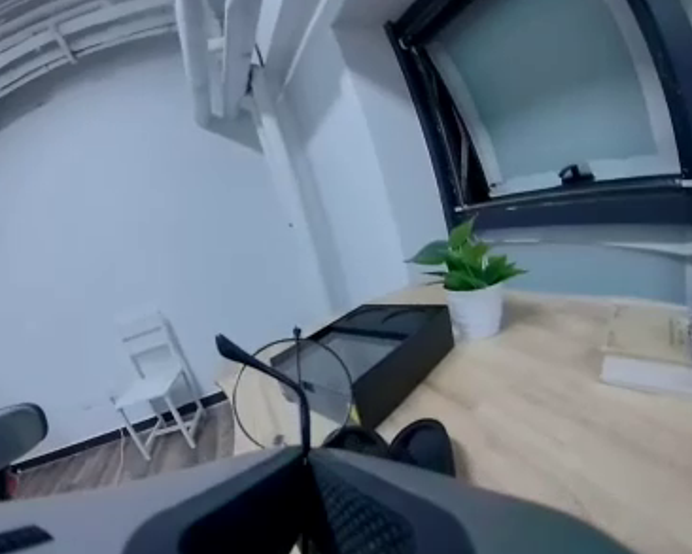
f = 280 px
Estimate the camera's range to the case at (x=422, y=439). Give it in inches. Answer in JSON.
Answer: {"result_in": 10.6}
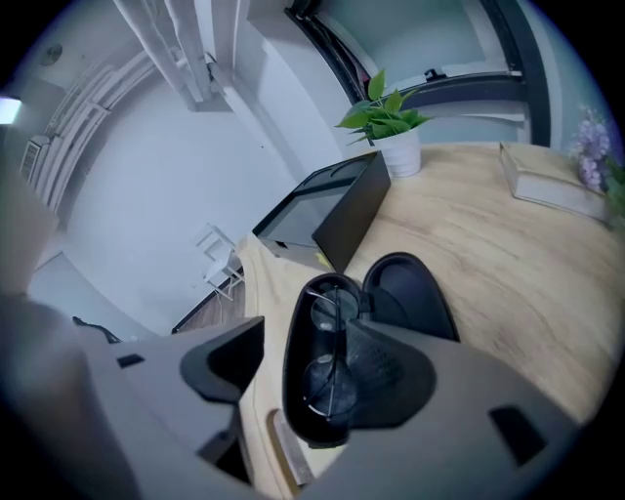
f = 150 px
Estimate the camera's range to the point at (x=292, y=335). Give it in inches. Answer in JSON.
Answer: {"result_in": 5.2}
